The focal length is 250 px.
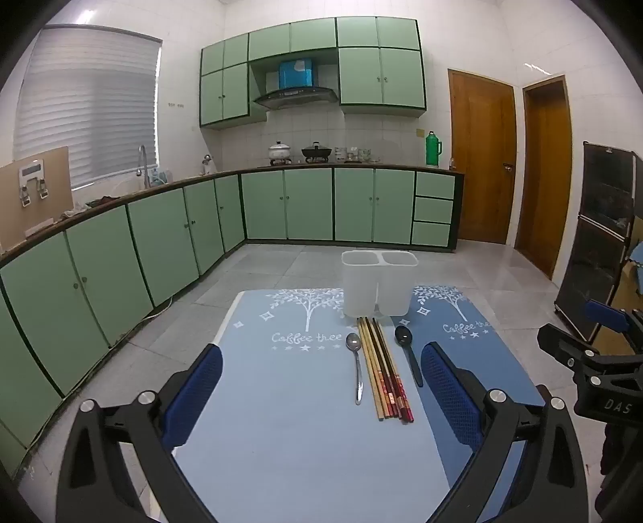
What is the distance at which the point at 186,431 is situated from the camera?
6.6cm

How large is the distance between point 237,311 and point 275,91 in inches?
87.61

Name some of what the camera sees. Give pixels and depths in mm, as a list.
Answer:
- light blue mat (281, 402): 319 mm
- metal spoon (356, 364): 386 mm
- white two-compartment utensil holder (379, 281): 470 mm
- dark blue mat (462, 334): 429 mm
- black spoon (409, 354): 391 mm

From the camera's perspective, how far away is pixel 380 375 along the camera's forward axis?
35.7cm

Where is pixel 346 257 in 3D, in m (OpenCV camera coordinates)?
(0.050, -0.032, 0.494)

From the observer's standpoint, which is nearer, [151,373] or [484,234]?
[151,373]

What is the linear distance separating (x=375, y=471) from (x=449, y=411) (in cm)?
23.0

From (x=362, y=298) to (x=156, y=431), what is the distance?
45.1 cm

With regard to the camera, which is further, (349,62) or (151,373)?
(349,62)

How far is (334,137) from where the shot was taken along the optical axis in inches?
93.24

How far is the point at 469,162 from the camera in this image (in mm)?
2157

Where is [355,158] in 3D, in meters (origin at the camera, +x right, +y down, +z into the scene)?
(0.318, -1.066, 2.095)

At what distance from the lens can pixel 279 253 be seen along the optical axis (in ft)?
7.322

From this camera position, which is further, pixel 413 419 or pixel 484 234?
pixel 484 234

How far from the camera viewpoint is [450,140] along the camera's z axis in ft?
6.912

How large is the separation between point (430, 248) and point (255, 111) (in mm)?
2242

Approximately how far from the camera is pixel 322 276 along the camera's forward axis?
1.786 m

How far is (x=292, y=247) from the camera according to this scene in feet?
7.770
